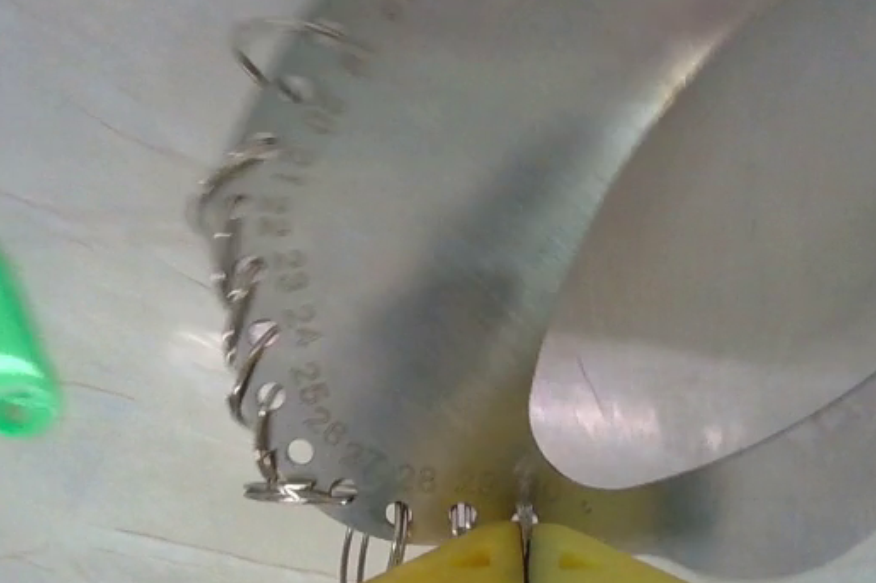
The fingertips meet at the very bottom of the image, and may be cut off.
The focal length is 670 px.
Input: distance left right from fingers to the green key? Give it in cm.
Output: Left by 11.4 centimetres
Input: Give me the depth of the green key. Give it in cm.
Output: 15.0 centimetres
